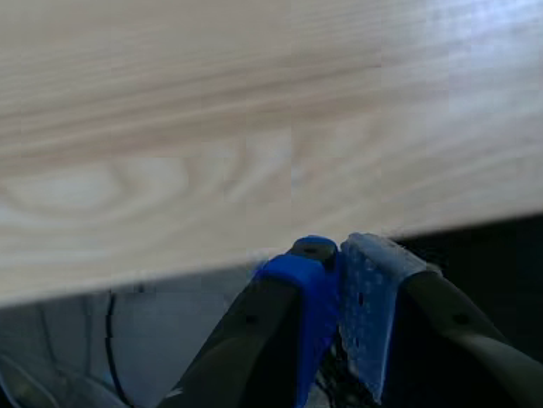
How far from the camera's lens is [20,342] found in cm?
91.7

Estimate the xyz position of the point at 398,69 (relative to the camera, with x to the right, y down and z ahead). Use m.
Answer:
(0.038, -0.039, 0.163)

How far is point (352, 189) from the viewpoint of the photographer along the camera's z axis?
159 mm

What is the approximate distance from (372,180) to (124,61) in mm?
84

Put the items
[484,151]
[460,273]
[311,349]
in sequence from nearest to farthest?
[311,349] < [484,151] < [460,273]

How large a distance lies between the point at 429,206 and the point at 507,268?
0.813ft

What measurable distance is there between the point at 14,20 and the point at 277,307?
140mm

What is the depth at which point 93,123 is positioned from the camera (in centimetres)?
17.1

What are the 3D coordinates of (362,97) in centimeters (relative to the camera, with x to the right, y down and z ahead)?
(2.7, -3.1, 16.3)

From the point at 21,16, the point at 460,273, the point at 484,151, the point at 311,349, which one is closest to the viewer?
the point at 311,349

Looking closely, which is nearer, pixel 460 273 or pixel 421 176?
pixel 421 176

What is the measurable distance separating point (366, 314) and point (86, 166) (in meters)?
0.10

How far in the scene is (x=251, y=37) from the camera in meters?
0.17

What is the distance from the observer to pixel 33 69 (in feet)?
0.58

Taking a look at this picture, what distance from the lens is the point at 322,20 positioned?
0.17 meters

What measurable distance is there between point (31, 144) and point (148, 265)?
0.173ft

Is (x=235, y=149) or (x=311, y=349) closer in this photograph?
(x=311, y=349)

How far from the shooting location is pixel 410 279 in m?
0.10

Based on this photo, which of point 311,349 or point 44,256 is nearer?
point 311,349

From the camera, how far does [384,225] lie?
0.513 ft

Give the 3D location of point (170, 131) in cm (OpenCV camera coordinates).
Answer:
(-3.0, -2.1, 16.8)

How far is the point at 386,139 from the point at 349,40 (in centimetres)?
3.2

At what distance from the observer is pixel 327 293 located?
4.47 inches
